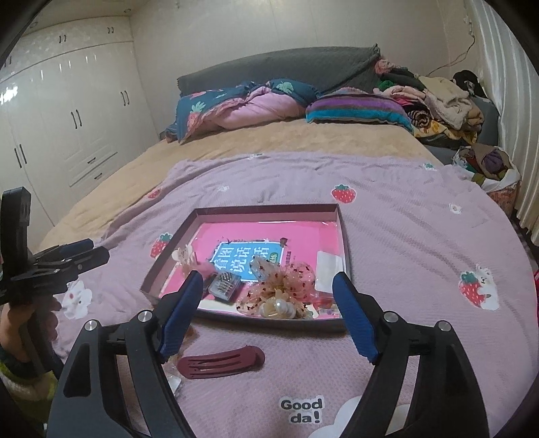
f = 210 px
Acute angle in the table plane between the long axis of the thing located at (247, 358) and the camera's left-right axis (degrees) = 13
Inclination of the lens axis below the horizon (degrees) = 36
